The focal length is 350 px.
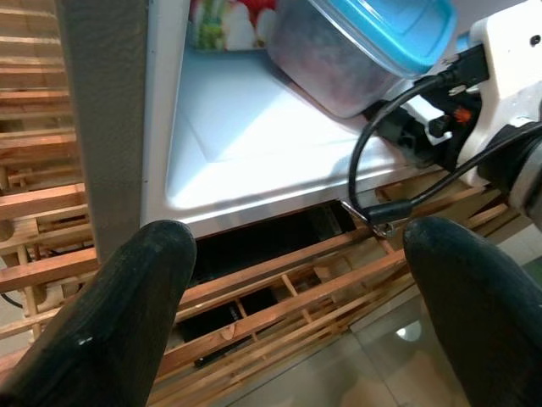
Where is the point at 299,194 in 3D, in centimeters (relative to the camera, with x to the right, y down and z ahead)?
(1.5, -0.6, 22.4)

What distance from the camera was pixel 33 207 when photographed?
0.617ft

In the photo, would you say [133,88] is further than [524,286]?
Yes

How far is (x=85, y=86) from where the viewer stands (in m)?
0.103

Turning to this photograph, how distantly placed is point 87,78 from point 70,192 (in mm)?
112

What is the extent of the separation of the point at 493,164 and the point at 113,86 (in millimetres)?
230

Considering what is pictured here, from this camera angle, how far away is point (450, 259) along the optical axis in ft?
0.261

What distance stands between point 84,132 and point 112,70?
0.026 metres

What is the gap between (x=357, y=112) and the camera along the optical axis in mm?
273

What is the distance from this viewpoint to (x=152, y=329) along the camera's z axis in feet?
0.239

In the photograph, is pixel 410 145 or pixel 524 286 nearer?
pixel 524 286

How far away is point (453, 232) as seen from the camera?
83 millimetres

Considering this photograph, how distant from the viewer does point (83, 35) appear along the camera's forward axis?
0.299 ft

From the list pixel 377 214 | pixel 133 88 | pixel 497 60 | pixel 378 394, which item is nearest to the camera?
pixel 133 88

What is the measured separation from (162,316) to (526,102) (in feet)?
0.798

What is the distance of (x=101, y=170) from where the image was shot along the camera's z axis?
5.13 inches

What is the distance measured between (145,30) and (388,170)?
20.4 cm

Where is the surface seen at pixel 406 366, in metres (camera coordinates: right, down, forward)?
(0.335, 0.419, 0.886)

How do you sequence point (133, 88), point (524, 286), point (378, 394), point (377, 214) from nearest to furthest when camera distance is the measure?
point (524, 286), point (133, 88), point (377, 214), point (378, 394)

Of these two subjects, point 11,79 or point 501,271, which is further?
point 11,79

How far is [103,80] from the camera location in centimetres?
10.3

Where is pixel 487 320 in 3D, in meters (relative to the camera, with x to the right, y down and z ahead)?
(0.042, 0.023, 0.068)

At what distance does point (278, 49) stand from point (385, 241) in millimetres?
175
